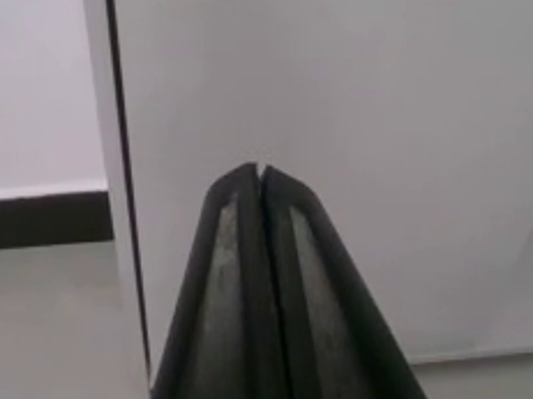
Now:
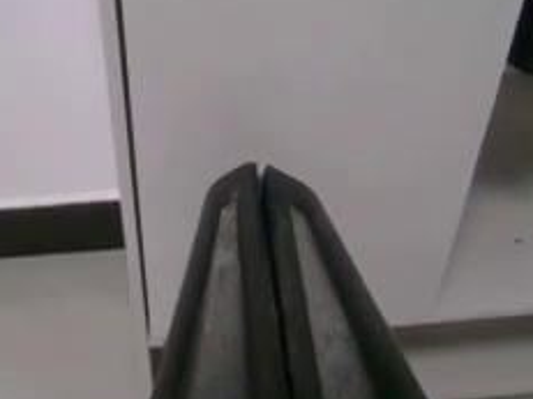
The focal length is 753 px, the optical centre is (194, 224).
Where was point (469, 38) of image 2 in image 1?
out of view
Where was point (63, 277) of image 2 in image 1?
[51, 276]
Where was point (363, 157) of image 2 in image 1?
[408, 196]
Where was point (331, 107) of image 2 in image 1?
[374, 142]
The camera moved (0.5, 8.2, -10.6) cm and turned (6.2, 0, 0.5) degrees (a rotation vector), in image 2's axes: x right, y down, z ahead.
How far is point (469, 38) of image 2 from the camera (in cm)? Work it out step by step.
Same point in image 1: out of view, so can't triangulate
Depth by eye ≈ 51.1 cm
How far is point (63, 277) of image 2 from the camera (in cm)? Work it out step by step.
Same point in image 1: (51, 276)
Lens distortion: small
With the camera's turn undone = (51, 276) rotated by (-6.2, 0, -0.5) degrees = (50, 360)
Disparity in y = 360 − 277 = 83 px
Pixels from centre = 360 − 224 = 136 px
Depth = (focal length × move down − pixels from centre × move ahead) ÷ disparity = (753 × 8.2 − 136 × (-10.6)) ÷ 83 = (6174.6 − (-1441.6)) ÷ 83 = 7616.2 ÷ 83 = 91.8 cm
